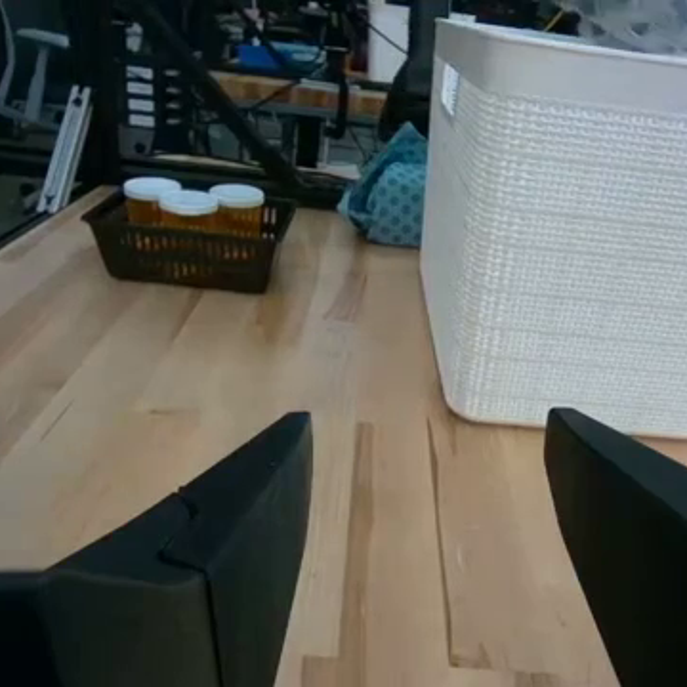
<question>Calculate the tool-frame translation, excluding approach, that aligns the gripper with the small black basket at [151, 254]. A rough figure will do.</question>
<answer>Go 19 cm left and 5 cm down.</answer>
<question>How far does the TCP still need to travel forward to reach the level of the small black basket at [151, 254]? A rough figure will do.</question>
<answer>38 cm ahead.</answer>
